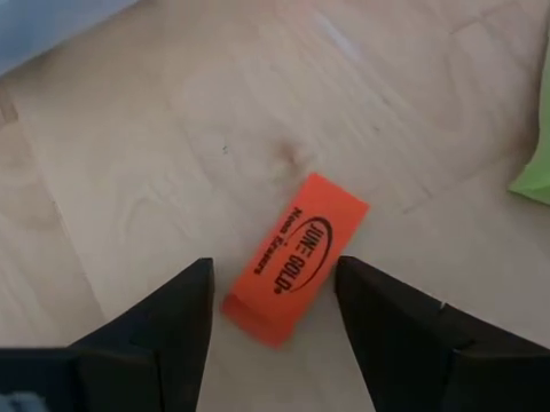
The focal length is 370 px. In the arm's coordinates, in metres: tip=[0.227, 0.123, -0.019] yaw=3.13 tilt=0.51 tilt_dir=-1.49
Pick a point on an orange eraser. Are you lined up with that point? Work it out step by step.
Orange eraser: at (295, 258)
Spot straight below the gripper: (275, 271)
Error right in the picture ≈ 0.005 m
Error up in the picture ≈ 0.004 m
Picture right, in the arm's axes = (cos(yaw), sin(yaw)) = (cos(3.13), sin(3.13)) = (-1.000, 0.012)
Picture up, in the arm's axes = (-sin(yaw), cos(yaw)) = (-0.012, -1.000)
Move = error right · picture right + error up · picture up = 0.005 · (-1.000, 0.012) + 0.004 · (-0.012, -1.000) = (-0.005, -0.004) m
New position = tip + move = (0.227, 0.123) + (-0.005, -0.004) = (0.222, 0.119) m
Distance to move = √((-0.005)² + (-0.004)²) = 0.006 m
Lined up (within 0.02 m)? 0.006 < 0.02, so yes
